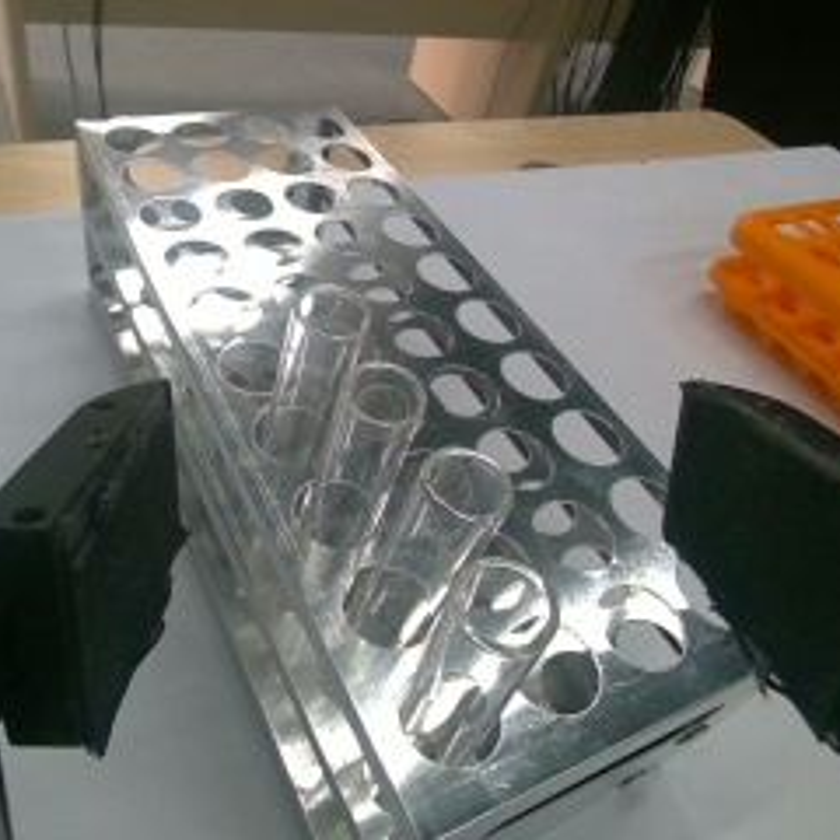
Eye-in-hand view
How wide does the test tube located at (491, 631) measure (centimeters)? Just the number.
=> 1.8
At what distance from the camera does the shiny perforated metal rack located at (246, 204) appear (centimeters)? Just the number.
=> 23.9
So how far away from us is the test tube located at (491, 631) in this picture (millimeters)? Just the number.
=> 147
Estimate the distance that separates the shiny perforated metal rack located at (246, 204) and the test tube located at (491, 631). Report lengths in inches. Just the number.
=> 6.1
